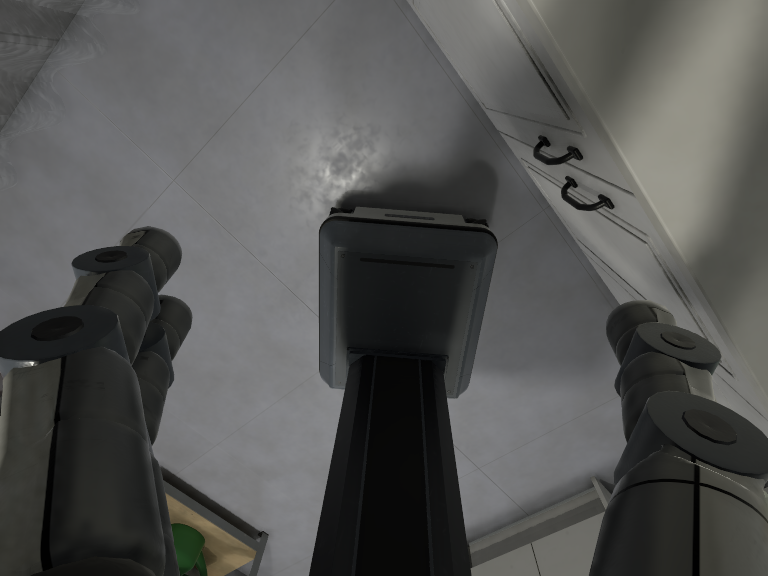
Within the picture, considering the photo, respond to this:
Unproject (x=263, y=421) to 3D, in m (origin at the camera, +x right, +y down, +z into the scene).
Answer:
(-0.497, 0.550, 1.668)

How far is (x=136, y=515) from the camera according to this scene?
45 mm

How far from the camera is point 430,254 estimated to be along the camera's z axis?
1.03 metres

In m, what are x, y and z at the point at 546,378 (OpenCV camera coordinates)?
(0.606, 0.337, 1.509)

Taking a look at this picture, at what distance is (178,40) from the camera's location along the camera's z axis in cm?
107.0

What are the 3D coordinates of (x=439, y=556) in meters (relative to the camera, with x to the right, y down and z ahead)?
(0.092, 0.446, 0.673)

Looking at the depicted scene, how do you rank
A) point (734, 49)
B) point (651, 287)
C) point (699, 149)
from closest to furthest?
point (734, 49) < point (699, 149) < point (651, 287)

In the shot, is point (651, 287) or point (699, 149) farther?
point (651, 287)

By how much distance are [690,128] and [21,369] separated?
44.3cm

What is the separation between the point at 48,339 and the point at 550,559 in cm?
200.6

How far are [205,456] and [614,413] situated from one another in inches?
67.26

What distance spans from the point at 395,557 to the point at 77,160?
4.508 ft

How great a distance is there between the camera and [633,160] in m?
0.35

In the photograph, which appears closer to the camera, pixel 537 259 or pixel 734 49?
pixel 734 49

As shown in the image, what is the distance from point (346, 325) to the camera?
1.14m

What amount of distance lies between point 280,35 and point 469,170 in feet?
2.04

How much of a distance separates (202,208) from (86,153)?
0.36 m

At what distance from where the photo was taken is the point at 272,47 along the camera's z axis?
1068 mm

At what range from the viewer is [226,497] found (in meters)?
1.90

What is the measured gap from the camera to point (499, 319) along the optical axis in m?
1.41

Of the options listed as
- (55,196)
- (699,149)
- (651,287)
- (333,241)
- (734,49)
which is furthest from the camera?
(55,196)

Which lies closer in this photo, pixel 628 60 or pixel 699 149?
pixel 628 60

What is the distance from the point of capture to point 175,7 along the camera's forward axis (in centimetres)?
103.7
